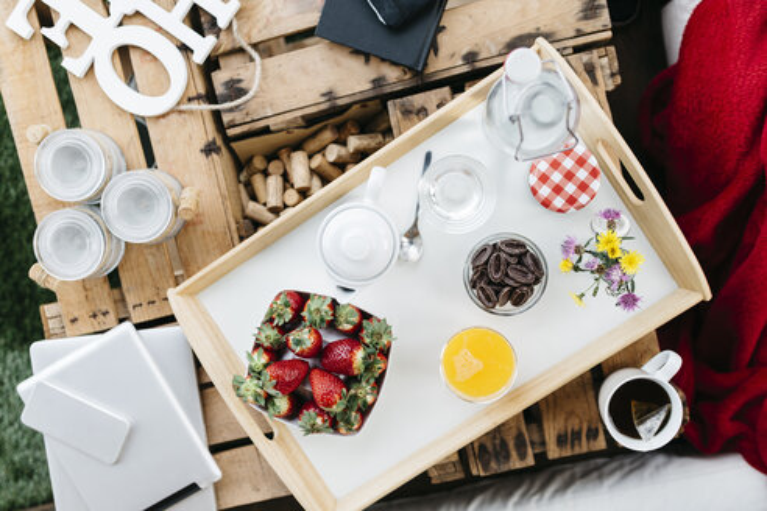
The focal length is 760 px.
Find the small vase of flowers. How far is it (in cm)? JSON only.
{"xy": [605, 264], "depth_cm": 80.0}
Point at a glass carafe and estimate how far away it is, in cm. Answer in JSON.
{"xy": [532, 108], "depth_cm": 76.9}
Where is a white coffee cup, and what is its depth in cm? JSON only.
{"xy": [658, 377], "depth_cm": 85.1}
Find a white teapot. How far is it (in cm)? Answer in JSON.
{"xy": [359, 239], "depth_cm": 77.7}
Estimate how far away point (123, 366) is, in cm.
92.5
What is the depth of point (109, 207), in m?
0.901
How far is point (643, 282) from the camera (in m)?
0.842
